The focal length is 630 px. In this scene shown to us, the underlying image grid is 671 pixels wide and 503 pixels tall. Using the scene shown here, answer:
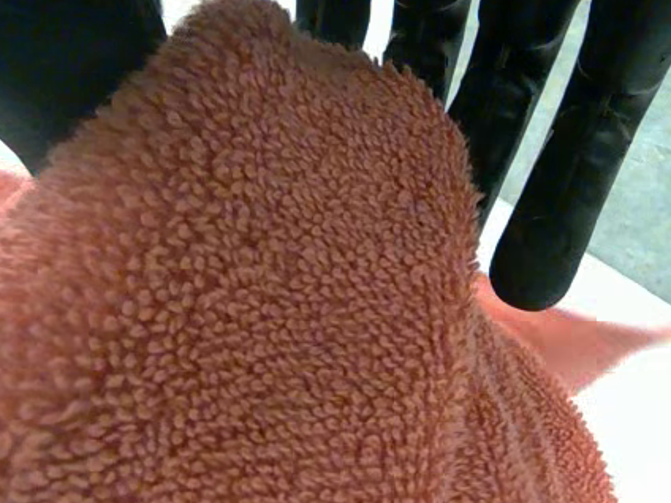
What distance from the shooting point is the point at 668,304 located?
683 millimetres

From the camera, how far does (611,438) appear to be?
0.427m

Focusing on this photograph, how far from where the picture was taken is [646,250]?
703 millimetres

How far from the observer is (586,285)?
2.154 feet

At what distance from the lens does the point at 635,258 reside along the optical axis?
715 millimetres

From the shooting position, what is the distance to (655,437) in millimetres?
440
